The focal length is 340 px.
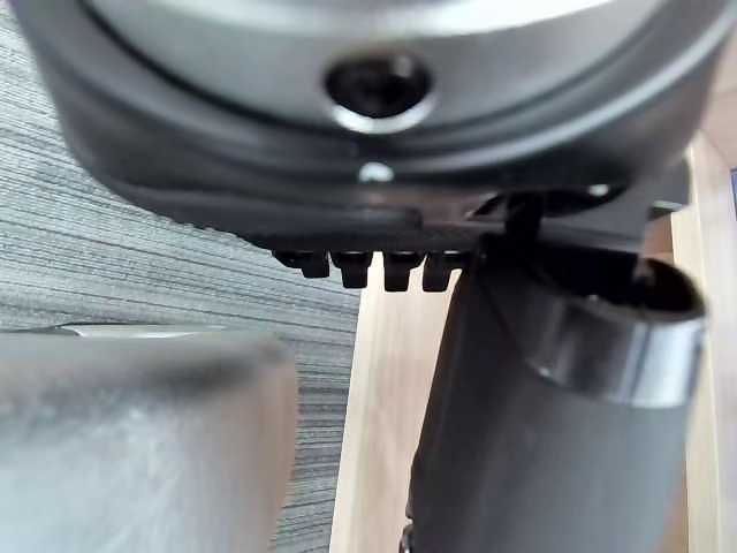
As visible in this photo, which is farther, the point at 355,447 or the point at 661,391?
the point at 355,447

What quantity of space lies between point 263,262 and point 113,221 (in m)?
0.190

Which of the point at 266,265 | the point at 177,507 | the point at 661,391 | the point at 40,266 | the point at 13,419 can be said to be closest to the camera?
the point at 661,391

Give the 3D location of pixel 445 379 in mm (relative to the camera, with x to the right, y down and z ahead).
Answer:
(11, 15, 62)

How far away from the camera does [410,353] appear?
0.600 metres

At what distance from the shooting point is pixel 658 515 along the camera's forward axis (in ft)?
0.155

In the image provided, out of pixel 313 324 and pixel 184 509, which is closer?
pixel 184 509

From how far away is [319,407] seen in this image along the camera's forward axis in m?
0.584

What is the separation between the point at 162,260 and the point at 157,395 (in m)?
0.457

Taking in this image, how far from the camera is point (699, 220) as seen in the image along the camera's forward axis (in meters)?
0.251

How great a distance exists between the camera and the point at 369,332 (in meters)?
0.613

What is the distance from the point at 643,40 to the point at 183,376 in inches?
4.07

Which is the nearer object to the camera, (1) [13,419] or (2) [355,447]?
(1) [13,419]

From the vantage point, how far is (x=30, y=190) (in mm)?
371

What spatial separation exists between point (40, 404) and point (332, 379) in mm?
540

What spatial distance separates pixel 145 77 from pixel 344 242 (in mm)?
44

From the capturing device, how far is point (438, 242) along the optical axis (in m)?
0.076

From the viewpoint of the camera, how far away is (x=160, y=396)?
0.073m

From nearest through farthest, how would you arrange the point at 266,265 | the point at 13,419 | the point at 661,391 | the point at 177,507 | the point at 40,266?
the point at 661,391
the point at 13,419
the point at 177,507
the point at 40,266
the point at 266,265

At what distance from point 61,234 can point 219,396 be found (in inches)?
17.63

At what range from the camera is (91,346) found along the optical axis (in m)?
0.080

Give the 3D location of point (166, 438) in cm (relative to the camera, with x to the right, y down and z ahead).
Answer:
(-4.5, 2.9, 7.0)

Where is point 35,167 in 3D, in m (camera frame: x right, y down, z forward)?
(-0.390, -0.144, 0.376)
